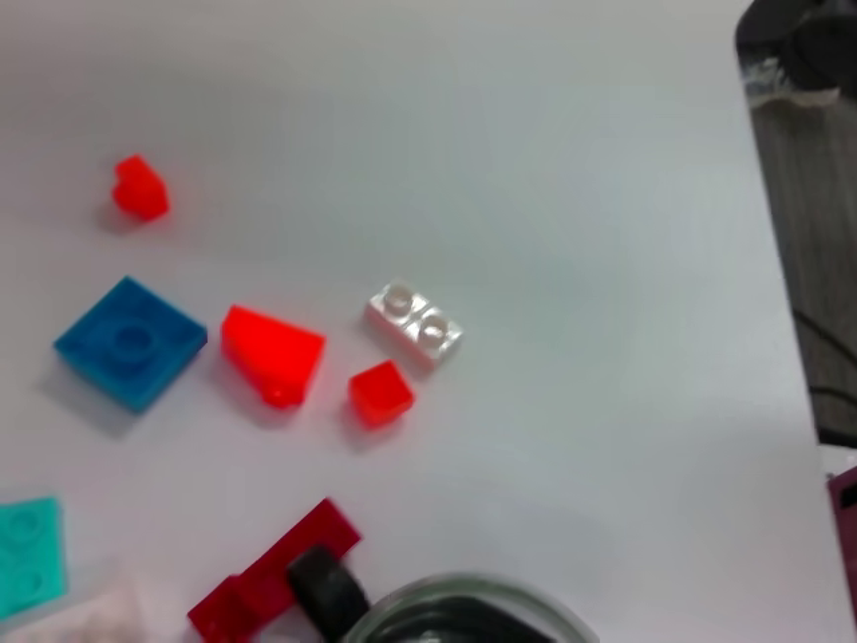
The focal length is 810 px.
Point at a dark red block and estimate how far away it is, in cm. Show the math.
Position in the image: (275, 578)
Endpoints: (259, 560), (294, 603)
Span in pixels = √((294 − 259)² + (603 − 560)²) = 55 px
Actual span ≈ 1.5 cm
Depth = focal length × actual span / span in pixels = 810 × 1.5 / 55 = 22.1 cm
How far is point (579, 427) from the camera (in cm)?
27.2
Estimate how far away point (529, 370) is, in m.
0.279
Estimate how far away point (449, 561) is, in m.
0.243
